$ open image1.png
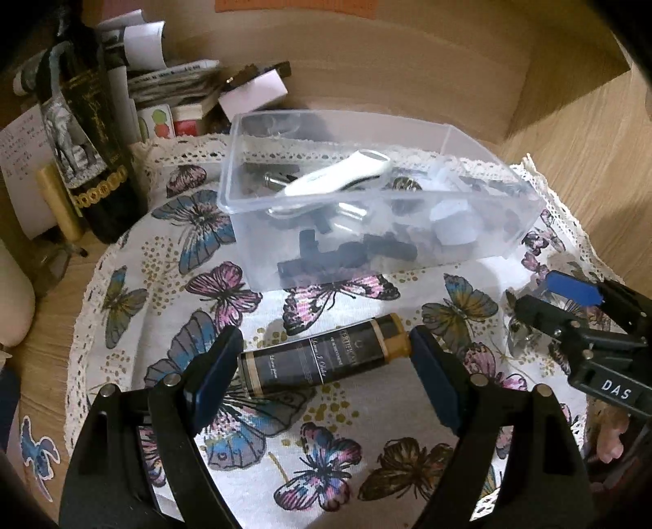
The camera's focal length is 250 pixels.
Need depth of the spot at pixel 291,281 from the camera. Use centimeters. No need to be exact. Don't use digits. Sixteen centimetres
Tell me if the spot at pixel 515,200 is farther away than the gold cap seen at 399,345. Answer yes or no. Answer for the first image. Yes
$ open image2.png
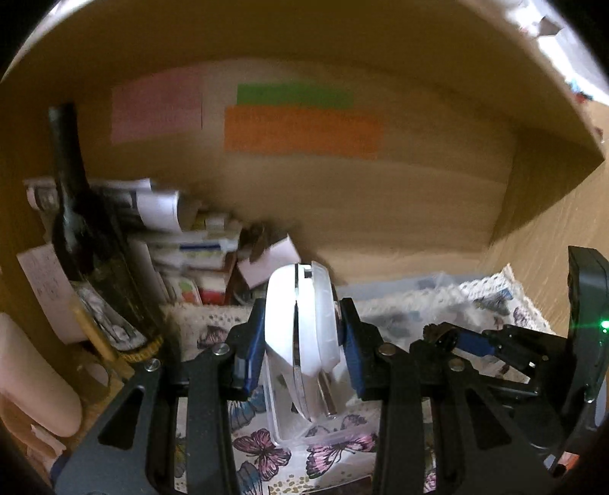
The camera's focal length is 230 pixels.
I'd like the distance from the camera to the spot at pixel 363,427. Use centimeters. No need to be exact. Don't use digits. Eighteen centimetres
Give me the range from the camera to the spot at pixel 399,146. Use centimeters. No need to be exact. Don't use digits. Twenty-nine centimetres
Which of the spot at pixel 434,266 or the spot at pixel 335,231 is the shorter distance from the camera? The spot at pixel 335,231
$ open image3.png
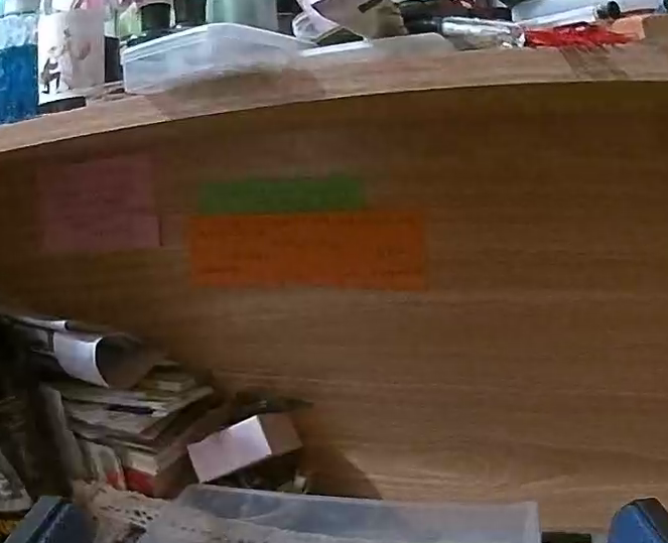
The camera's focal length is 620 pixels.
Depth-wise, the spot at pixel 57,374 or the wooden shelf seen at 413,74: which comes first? The wooden shelf seen at 413,74
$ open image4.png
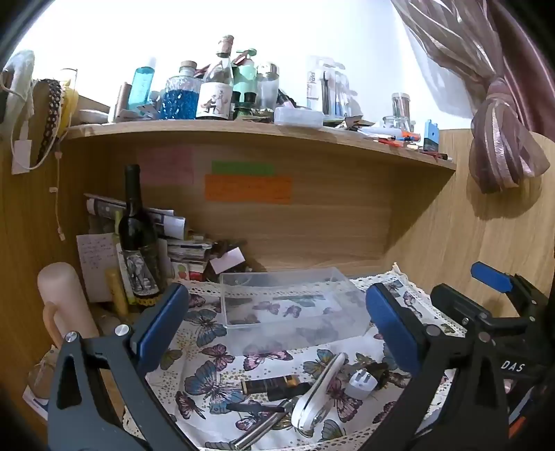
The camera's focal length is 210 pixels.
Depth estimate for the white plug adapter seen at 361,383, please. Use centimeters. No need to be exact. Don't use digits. Twenty-one centimetres
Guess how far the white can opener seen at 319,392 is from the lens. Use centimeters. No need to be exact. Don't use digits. Twenty centimetres
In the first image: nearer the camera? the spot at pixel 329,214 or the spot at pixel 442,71 The spot at pixel 329,214
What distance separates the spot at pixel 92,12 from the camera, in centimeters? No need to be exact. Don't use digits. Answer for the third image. Thirty-three centimetres
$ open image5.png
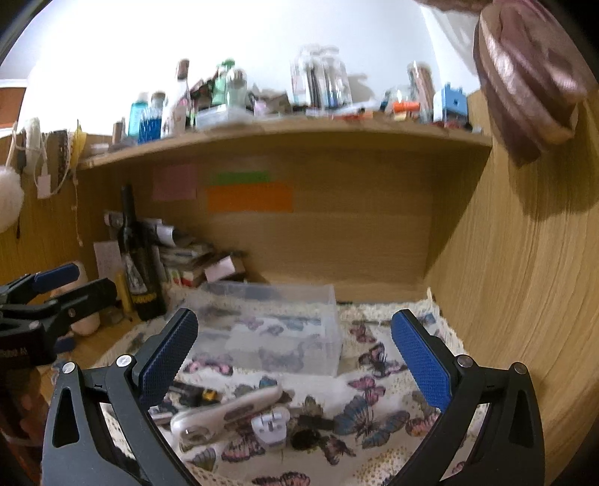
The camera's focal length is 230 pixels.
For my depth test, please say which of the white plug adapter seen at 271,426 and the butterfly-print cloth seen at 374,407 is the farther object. The butterfly-print cloth
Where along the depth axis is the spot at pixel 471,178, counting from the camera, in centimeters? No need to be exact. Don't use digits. Twenty-seven centimetres
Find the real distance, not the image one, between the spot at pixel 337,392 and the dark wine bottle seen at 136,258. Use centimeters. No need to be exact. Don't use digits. Forty-two centimetres
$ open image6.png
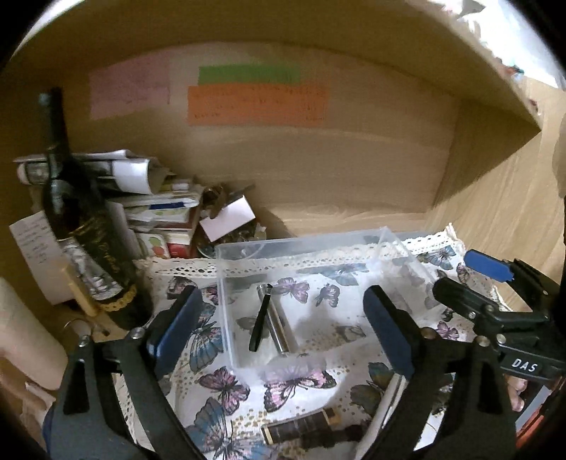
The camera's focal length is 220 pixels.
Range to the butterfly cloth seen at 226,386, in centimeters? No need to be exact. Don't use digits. Eighteen centimetres
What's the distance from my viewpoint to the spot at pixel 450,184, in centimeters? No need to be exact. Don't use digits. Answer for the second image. Thirty-three centimetres
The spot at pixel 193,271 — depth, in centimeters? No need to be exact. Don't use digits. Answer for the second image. Twenty-two centimetres
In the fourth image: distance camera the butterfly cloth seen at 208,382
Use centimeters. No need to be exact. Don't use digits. Twenty-three centimetres
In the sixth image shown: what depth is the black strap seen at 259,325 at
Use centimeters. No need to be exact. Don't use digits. Twenty-four centimetres
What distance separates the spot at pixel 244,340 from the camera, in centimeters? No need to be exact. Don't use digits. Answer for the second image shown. Eight centimetres
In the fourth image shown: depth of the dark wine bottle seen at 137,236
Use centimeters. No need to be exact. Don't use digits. Twenty-nine centimetres
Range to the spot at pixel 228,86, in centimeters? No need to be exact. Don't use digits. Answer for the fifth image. Thirty-four centimetres
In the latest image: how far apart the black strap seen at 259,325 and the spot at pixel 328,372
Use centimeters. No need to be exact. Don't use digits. Ten centimetres
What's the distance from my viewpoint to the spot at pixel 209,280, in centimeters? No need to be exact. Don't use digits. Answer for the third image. Fifty-four centimetres
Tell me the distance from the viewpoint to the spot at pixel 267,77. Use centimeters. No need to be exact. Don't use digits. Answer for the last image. Twenty-five centimetres
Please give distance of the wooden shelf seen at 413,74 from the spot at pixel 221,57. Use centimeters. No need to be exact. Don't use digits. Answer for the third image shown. Eight centimetres
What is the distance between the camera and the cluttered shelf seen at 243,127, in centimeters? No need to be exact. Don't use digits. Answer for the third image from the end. Twenty-five centimetres
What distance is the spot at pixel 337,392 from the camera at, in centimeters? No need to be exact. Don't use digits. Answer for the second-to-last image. Twenty-seven centimetres
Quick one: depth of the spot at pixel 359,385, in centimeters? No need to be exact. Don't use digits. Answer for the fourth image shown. Twenty-one centimetres
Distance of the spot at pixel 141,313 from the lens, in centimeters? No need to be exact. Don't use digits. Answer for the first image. Thirteen centimetres
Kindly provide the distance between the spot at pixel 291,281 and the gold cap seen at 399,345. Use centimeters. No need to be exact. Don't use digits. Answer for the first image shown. Eight centimetres
